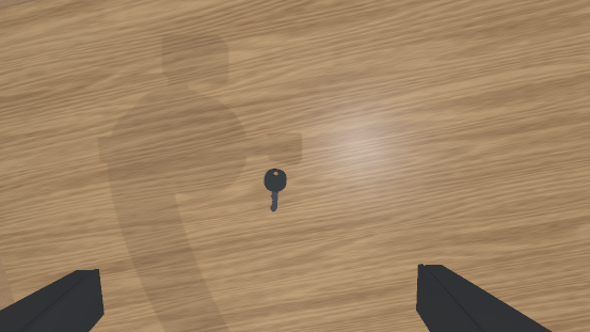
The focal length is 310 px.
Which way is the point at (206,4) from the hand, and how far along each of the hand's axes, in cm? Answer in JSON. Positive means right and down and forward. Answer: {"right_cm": -5.6, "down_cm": -14.0, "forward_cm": 17.7}
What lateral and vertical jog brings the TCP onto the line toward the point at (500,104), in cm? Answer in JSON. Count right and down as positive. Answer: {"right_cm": 18.7, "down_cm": -5.9}
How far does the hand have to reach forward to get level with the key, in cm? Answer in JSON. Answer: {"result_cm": 16.8}
